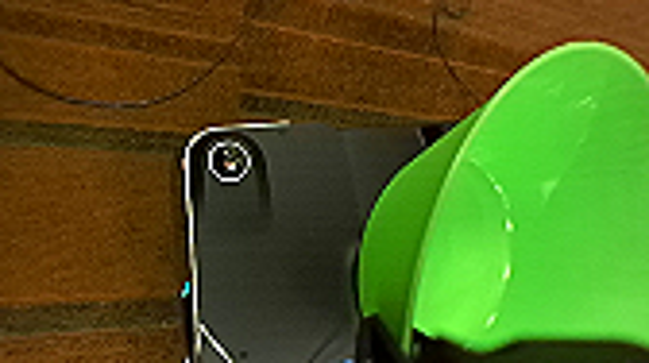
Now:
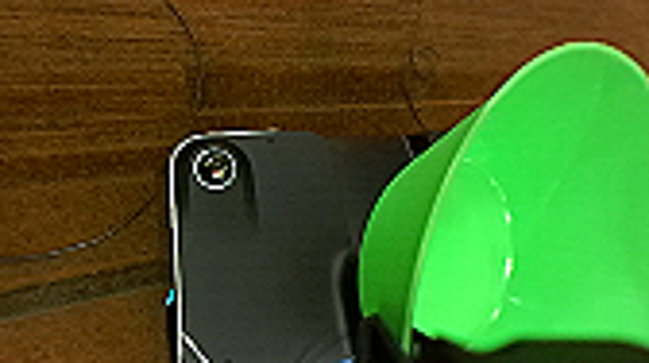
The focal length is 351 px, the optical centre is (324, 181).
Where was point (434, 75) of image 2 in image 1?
[473, 40]
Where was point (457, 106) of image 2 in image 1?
[491, 73]
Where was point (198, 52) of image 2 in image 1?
out of view
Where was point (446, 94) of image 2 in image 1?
[481, 60]
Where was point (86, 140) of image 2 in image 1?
[150, 21]
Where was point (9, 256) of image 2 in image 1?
[70, 98]
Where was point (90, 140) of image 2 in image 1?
[153, 22]
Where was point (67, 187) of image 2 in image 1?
[127, 54]
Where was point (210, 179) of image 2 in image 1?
moved
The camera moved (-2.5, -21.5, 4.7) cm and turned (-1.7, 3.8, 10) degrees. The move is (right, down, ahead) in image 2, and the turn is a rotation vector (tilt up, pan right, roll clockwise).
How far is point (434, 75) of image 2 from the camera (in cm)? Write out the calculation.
In image 1: (473, 40)
Lens distortion: small
Without the rotation = (473, 40) rotated by (1.7, -3.8, -10) degrees = (421, 10)
Disparity in y = 10 - 75 = -65 px
Pixels from centre = 10 - 181 = -171 px
Depth = (focal length · move down - pixels from centre · move ahead) / disparity = (351 · (-21.5) - (-171) · 4.7) / (-65) = (-7546.5 - (-803.7)) / (-65) = -6742.8 / (-65) = 103.7 cm
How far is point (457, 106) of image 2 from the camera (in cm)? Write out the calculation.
In image 1: (491, 73)
Lens distortion: small
Without the rotation = (491, 73) rotated by (1.7, -3.8, -10) degrees = (443, 40)
Disparity in y = 40 - 106 = -66 px
Pixels from centre = 40 - 181 = -141 px
Depth = (focal length · move down - pixels from centre · move ahead) / disparity = (351 · (-21.5) - (-141) · 4.7) / (-66) = (-7546.5 - (-662.7)) / (-66) = -6883.8 / (-66) = 104.3 cm
